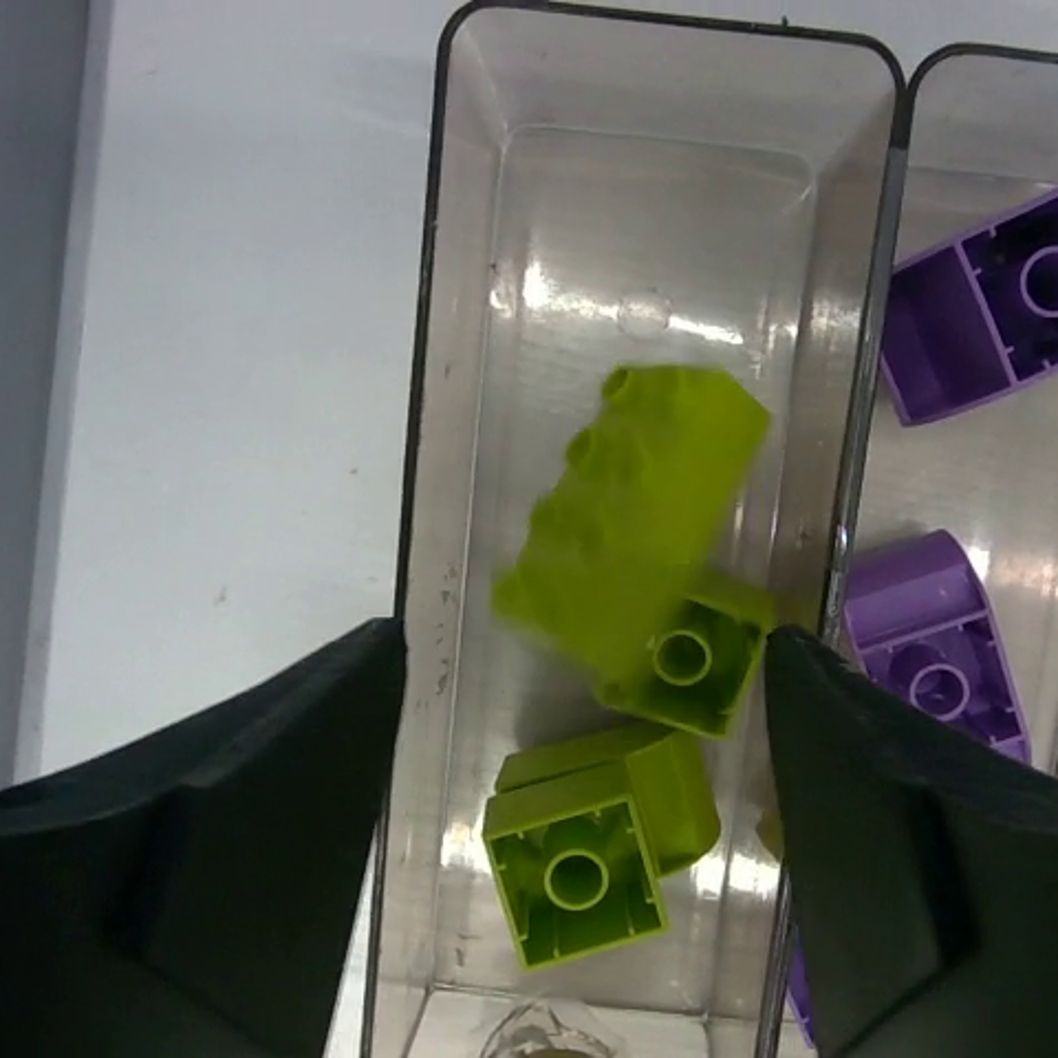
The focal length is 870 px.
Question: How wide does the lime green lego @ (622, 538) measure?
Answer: 3.7 cm

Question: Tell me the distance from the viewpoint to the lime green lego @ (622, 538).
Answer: 18.3 cm

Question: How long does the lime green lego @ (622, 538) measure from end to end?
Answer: 7.0 cm

